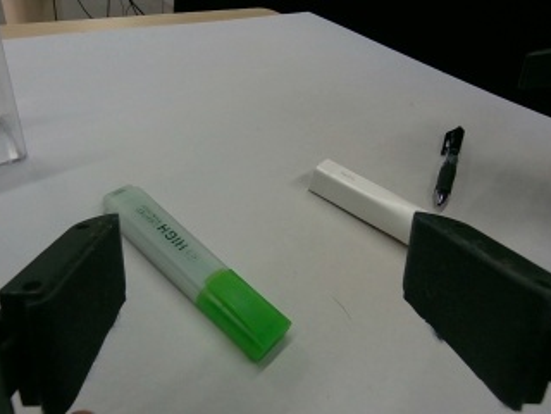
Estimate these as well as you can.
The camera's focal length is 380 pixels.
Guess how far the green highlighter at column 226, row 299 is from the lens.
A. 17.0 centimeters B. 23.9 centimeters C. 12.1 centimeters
A. 17.0 centimeters
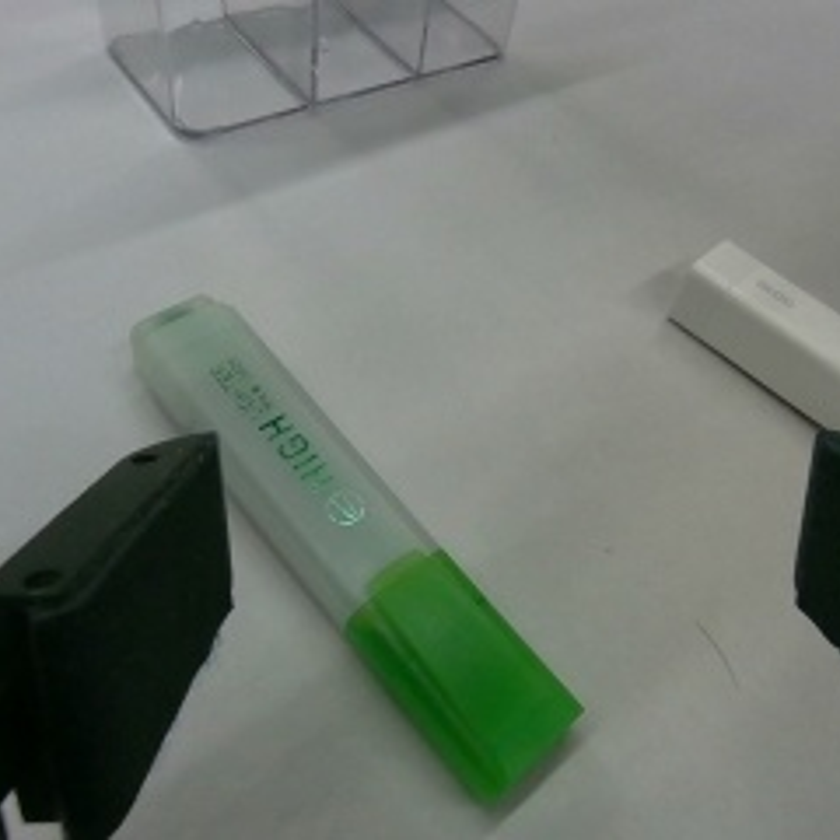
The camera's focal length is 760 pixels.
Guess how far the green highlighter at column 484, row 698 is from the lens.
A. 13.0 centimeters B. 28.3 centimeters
A. 13.0 centimeters
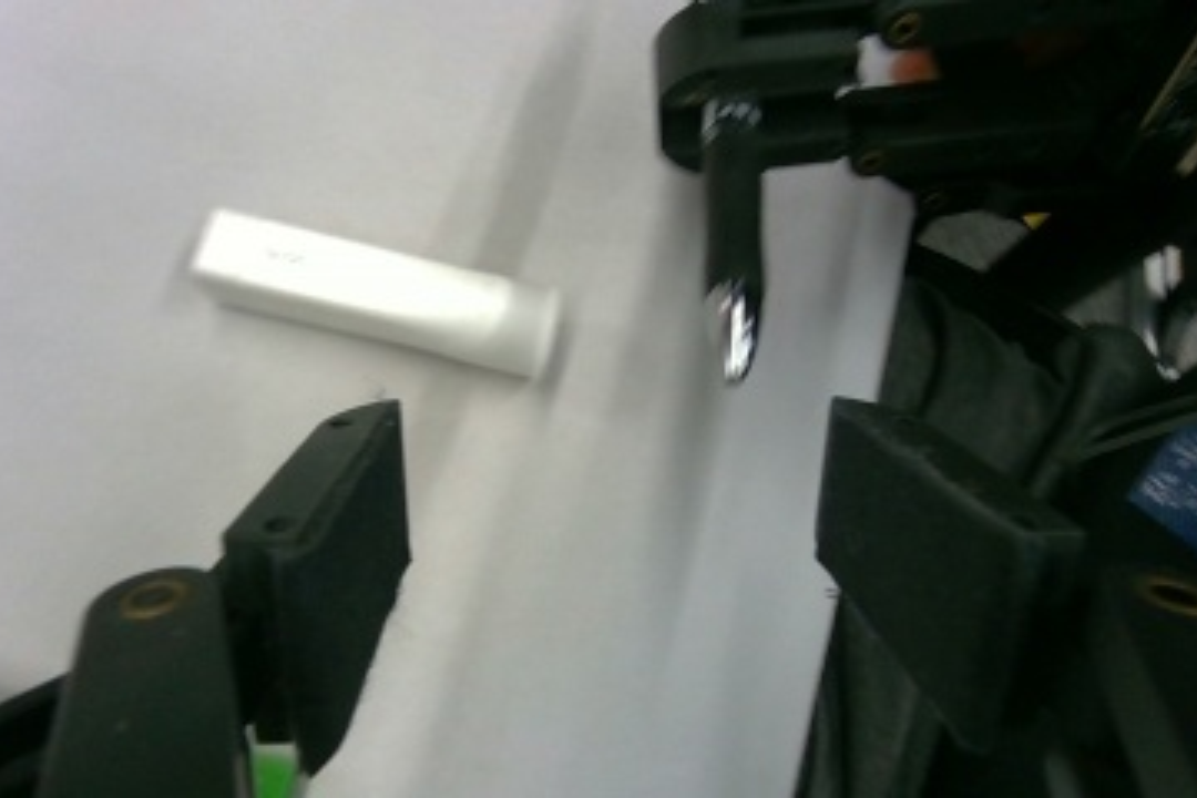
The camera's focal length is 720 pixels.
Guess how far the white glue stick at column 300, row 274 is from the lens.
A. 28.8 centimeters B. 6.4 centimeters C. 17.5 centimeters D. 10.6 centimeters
C. 17.5 centimeters
